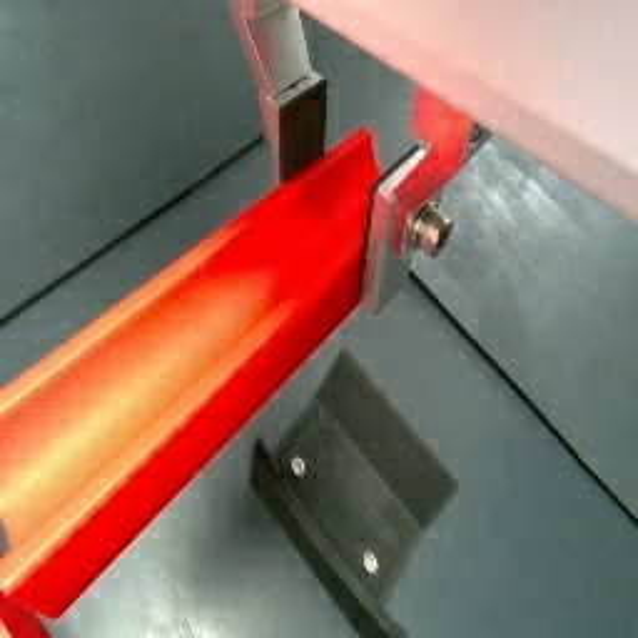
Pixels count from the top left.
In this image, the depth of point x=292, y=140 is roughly 6 inches.
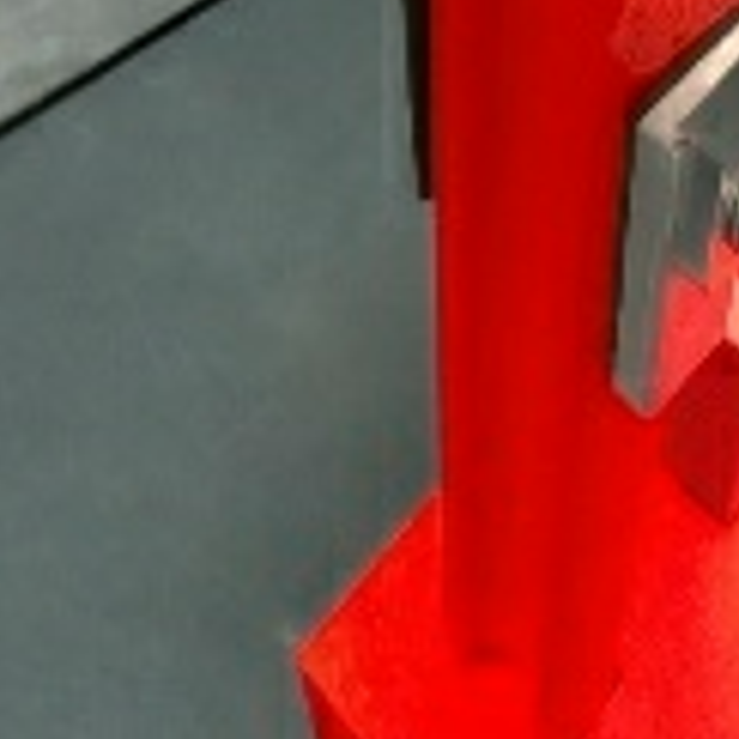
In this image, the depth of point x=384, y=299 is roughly 15 inches.
